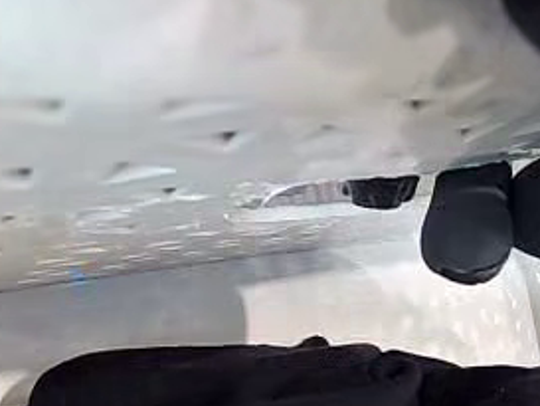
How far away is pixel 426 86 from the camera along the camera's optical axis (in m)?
0.085

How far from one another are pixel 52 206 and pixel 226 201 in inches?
1.24

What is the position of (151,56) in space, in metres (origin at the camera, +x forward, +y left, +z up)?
(0.069, 0.013, 0.016)

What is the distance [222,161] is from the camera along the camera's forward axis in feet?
0.323

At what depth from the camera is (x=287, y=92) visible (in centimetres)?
8.0

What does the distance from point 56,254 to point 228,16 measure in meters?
0.100

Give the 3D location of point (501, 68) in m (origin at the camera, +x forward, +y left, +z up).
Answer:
(0.082, -0.034, 0.020)

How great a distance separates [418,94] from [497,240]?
0.058 meters

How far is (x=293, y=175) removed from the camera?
11.6 centimetres

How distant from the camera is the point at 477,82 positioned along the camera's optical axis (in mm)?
86

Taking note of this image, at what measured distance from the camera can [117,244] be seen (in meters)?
0.150

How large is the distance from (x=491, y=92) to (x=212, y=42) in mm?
46

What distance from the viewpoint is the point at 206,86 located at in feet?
0.248

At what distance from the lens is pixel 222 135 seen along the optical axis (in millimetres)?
90

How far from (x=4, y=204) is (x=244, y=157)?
0.137ft

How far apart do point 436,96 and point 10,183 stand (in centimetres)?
6.6

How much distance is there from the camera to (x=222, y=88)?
76 millimetres

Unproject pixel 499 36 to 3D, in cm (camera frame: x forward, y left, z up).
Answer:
(7.4, -3.0, 2.2)
